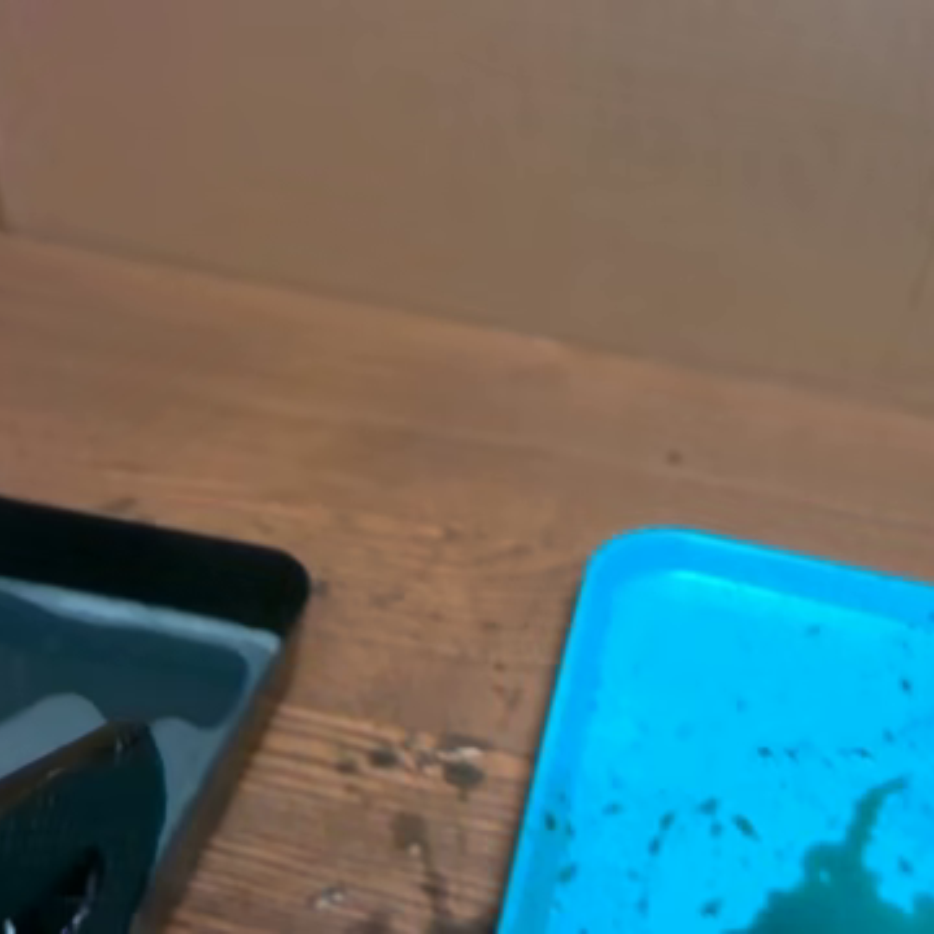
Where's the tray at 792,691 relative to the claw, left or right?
In this image, the tray at 792,691 sits on the gripper's right.
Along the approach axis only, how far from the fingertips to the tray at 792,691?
Looking down the gripper's axis, the fingertips are behind the tray at 792,691 by 0.194 meters.
